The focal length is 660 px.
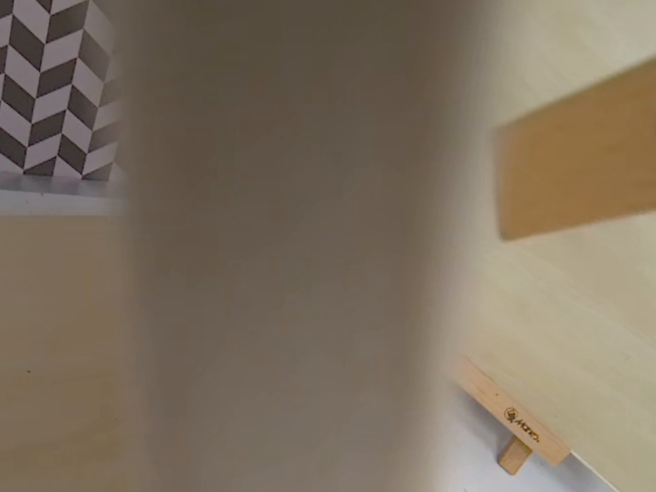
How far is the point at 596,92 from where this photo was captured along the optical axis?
13.0 centimetres

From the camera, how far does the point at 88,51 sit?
0.508m

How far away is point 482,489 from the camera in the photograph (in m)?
0.639

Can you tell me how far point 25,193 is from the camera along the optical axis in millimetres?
555

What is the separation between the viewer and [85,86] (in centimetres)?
52.7

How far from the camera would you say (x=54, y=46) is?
19.34 inches
